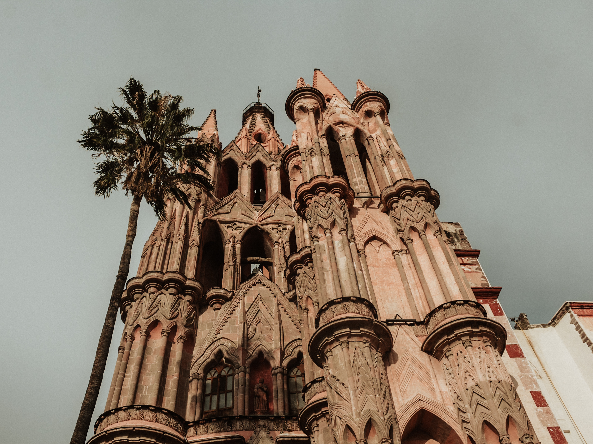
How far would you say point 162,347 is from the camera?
66.3 feet

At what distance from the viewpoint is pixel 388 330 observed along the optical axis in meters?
14.3

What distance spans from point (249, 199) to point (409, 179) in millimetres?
13942

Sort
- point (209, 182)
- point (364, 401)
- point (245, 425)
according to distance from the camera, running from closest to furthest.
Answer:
point (364, 401)
point (245, 425)
point (209, 182)

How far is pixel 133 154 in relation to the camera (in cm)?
1936

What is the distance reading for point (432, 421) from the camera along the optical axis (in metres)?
13.4

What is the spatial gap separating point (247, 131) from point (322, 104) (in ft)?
49.9

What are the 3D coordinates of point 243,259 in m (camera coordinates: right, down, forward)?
(-2.62, 1.83, 28.31)

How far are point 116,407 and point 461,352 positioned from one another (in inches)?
422

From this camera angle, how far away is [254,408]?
19.8 meters

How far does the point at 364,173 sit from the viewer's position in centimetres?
2254

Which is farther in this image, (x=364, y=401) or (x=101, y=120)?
(x=101, y=120)

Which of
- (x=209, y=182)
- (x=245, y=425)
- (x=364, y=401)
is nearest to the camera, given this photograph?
(x=364, y=401)

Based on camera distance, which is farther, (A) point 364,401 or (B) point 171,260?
(B) point 171,260

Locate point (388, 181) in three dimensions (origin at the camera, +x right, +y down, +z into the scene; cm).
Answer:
(324, -144, 2015)

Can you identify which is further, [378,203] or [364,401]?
[378,203]

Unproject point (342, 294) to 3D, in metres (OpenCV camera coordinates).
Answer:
(1.21, 1.94, 15.26)

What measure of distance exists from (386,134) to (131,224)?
35.1 feet

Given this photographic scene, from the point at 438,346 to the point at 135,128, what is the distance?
40.2 feet

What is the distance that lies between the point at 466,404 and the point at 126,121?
1401 centimetres

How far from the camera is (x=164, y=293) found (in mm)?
21924

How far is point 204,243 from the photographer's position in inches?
1106

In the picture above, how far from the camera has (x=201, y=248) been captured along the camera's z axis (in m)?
26.1
